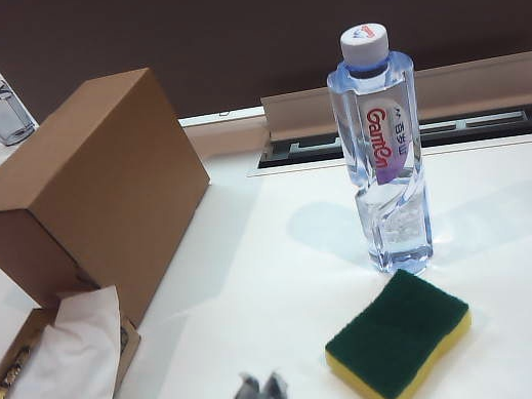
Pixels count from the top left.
(1) Suppose a robot must pull the cardboard box at pixel (87, 211), not push it, so it lines up with the image centre. Which side of the cardboard box at pixel (87, 211) should the gripper hold, left or right?
Solution: Right.
(2) With the gripper at the image centre, which of its sides is less likely to bump the sponge, right or left?
Solution: Left.
